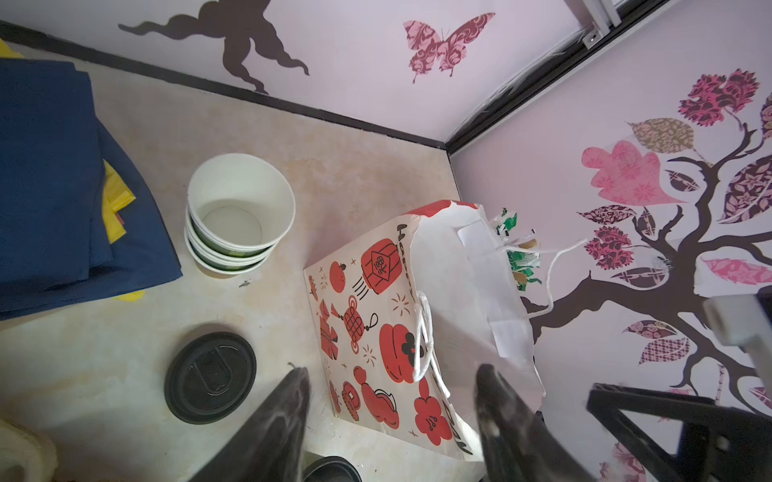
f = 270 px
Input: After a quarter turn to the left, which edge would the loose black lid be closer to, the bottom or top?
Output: bottom
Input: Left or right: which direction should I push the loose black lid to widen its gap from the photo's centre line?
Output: left
